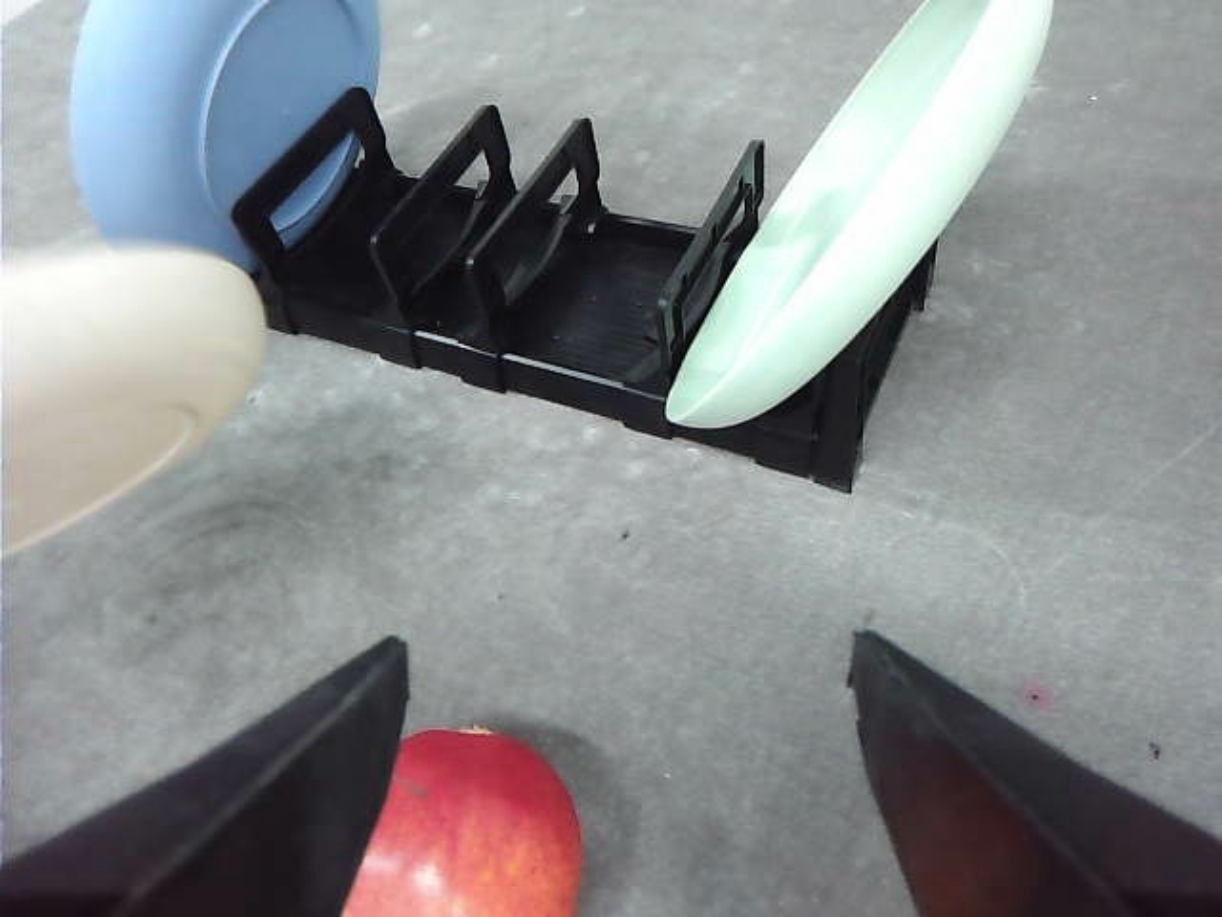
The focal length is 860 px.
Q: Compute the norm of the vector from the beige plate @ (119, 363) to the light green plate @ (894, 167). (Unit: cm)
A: around 23.0 cm
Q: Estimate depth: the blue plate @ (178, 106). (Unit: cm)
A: around 35.1 cm
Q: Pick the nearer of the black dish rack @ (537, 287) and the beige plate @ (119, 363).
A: the beige plate
